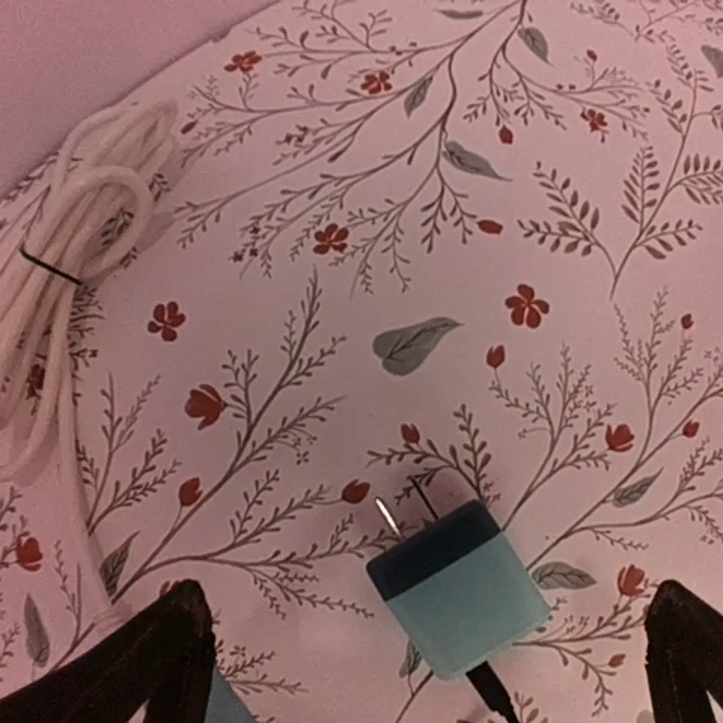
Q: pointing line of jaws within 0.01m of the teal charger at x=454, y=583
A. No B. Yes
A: A
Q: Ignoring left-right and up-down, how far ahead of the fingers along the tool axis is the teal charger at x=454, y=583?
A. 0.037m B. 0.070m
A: A
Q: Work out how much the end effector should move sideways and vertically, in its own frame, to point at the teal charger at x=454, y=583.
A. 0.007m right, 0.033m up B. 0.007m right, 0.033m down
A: B
